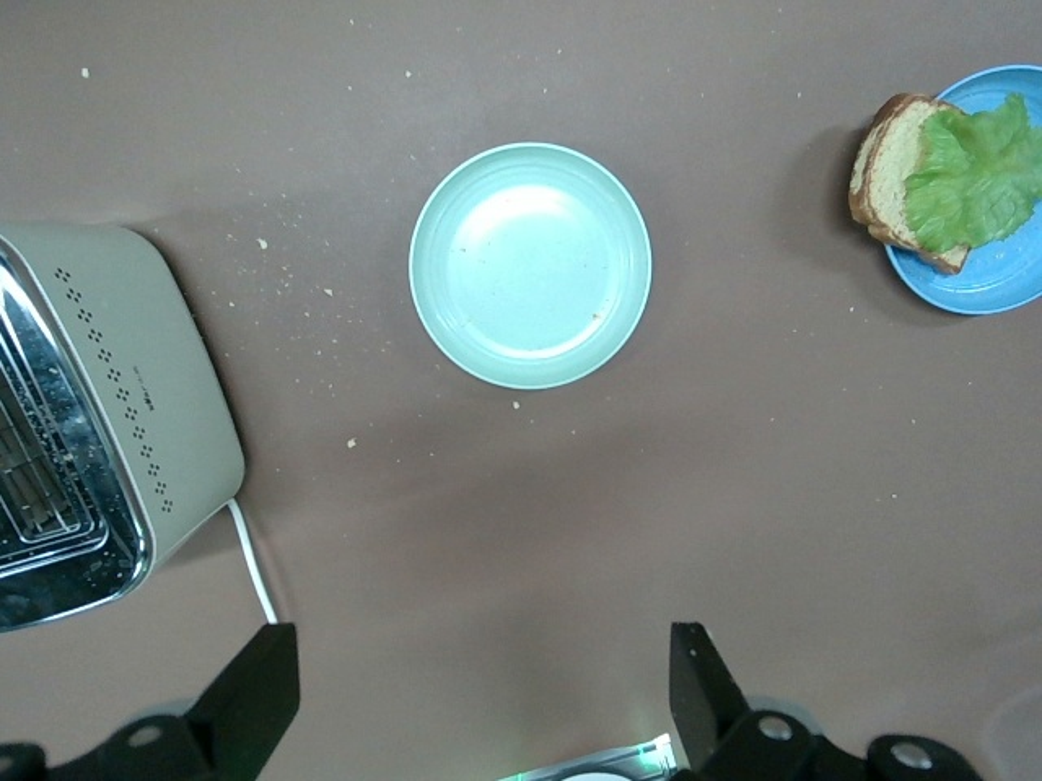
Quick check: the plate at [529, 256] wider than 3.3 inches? Yes
